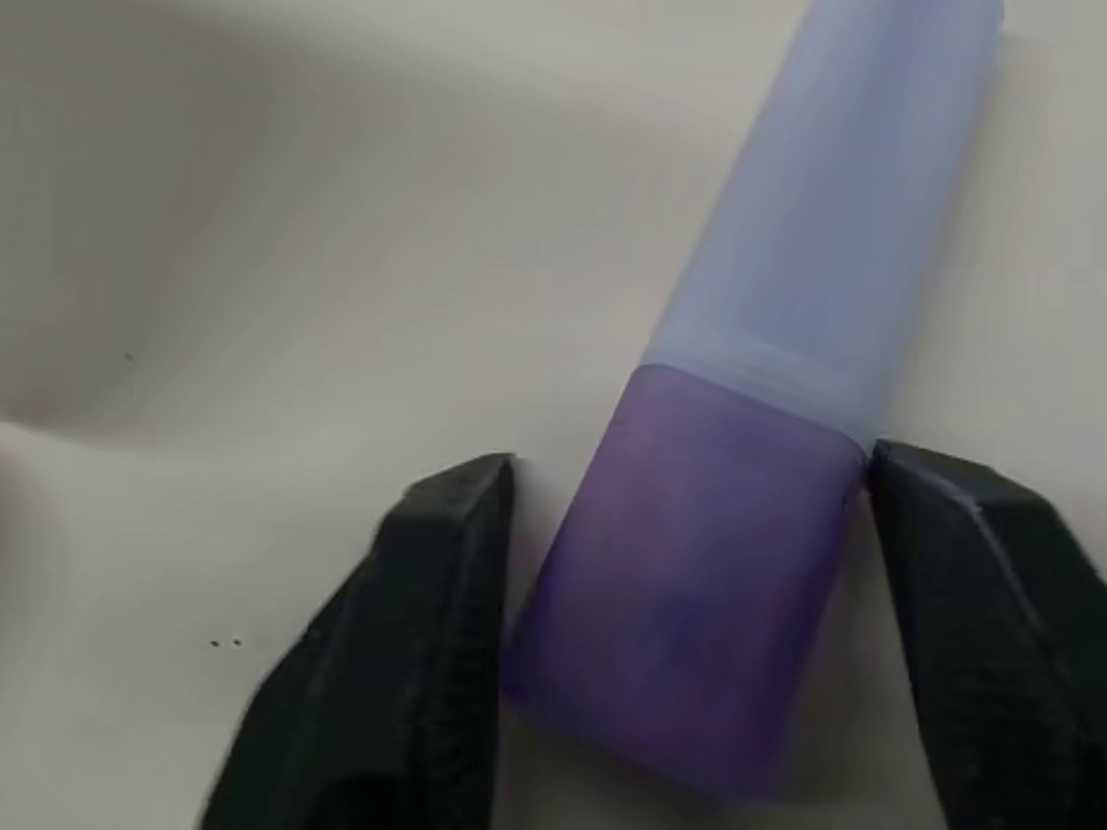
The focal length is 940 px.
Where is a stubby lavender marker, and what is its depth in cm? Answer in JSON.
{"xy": [664, 638], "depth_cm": 8.4}
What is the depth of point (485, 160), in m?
0.125
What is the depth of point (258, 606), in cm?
9.8
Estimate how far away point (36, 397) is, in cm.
10.7
